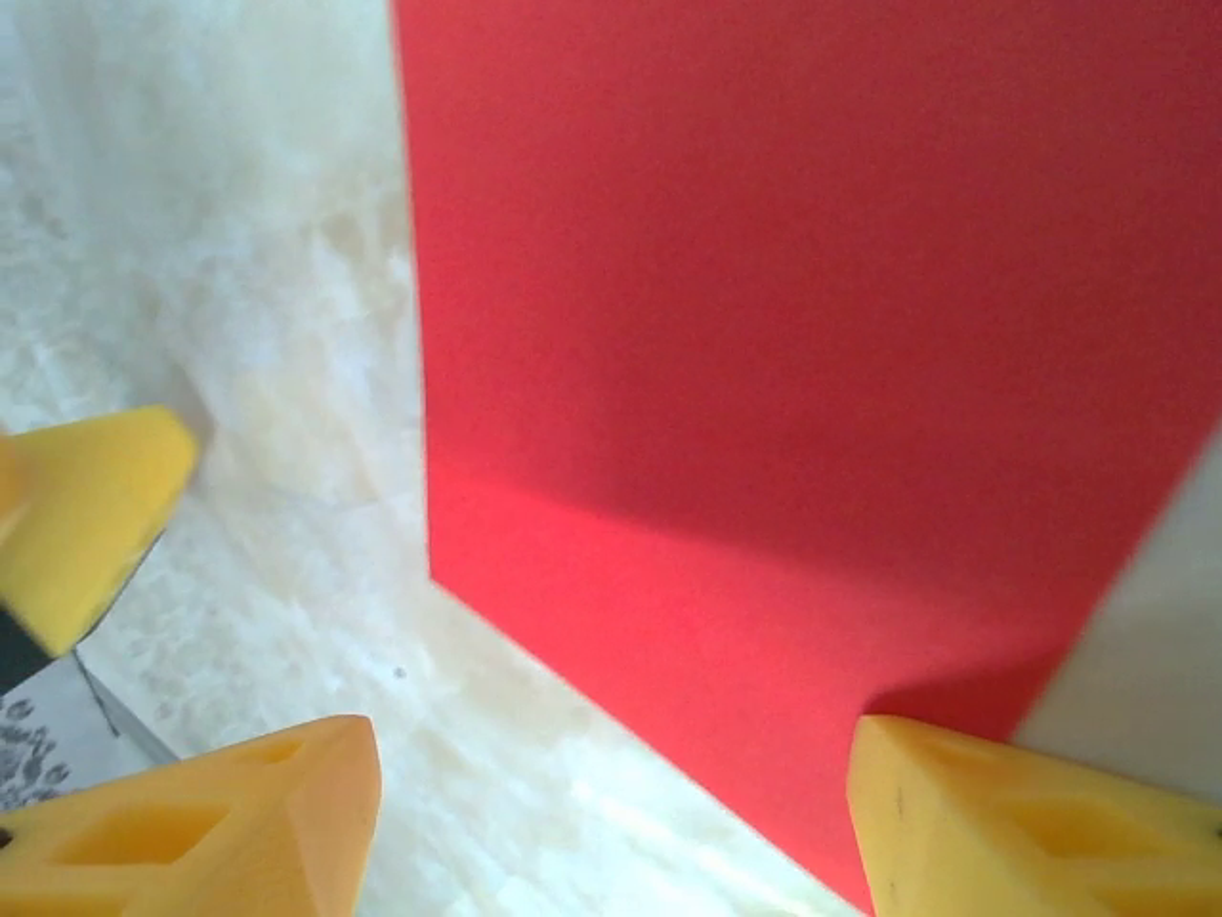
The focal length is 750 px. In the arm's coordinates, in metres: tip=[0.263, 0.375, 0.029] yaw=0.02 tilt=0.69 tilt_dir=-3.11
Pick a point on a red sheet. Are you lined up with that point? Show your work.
Red sheet: at (821, 306)
Going straight down, the gripper lands at: (700, 671)
Gap right in the image ≈ 0.012 m
Gap up in the image ≈ 0.054 m
Image right, in the arm's axes = (cos(yaw), sin(yaw)) = (cos(0.02), sin(0.02)) = (1.000, 0.020)
Image up, in the arm's axes = (-sin(yaw), cos(yaw)) = (-0.020, 1.000)
Move = gap right · image right + gap up · image up = 0.012 · (1.000, 0.020) + 0.054 · (-0.020, 1.000) = (0.011, 0.054) m
Target = tip + move = (0.263, 0.375) + (0.011, 0.054) = (0.274, 0.429) m
Length of the move = √(0.011² + 0.054²) = 0.055 m
Lined up (within 0.02 m)? 0.055 ≥ 0.02, so no
